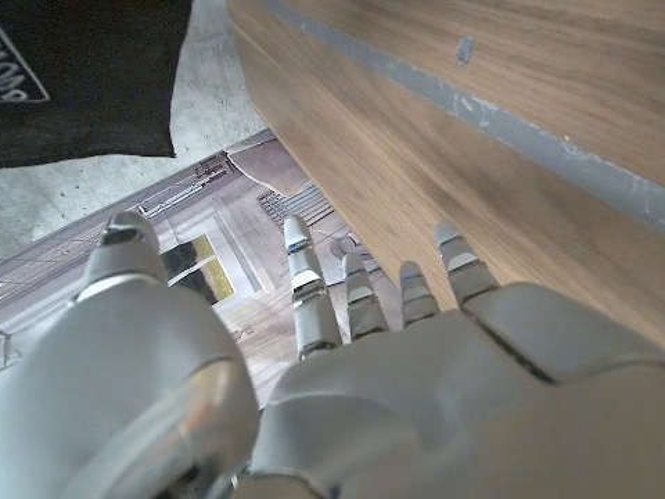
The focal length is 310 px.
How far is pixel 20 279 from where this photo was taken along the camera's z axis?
0.578 metres

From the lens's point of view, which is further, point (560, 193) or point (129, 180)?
point (129, 180)

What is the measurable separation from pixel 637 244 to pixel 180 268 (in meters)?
0.580

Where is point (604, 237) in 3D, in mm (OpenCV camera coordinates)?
(156, -6, 180)

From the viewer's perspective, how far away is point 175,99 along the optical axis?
716 millimetres

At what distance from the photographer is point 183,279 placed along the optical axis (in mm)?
531

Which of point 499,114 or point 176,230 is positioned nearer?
point 499,114

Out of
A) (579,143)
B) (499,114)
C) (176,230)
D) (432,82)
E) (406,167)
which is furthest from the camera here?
(176,230)

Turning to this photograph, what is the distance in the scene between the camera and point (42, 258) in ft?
1.970

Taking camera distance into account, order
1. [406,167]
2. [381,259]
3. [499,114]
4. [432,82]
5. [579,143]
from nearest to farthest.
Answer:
1. [579,143]
2. [499,114]
3. [432,82]
4. [406,167]
5. [381,259]

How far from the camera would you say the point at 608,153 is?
0.164 metres

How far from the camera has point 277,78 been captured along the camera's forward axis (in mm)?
554

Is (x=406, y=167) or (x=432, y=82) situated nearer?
(x=432, y=82)

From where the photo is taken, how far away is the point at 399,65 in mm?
274

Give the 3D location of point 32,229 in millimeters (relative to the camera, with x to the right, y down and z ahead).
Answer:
(-713, -43, 720)

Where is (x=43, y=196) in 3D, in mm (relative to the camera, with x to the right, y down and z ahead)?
(-659, -111, 693)

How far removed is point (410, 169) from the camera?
31.6cm

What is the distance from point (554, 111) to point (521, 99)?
0.070 feet

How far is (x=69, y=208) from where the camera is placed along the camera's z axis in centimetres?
73.4

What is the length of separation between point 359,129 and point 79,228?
62.4cm

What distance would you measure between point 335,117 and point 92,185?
0.660m

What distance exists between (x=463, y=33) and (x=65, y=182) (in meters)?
0.854

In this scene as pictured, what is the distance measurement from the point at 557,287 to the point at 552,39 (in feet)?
0.471
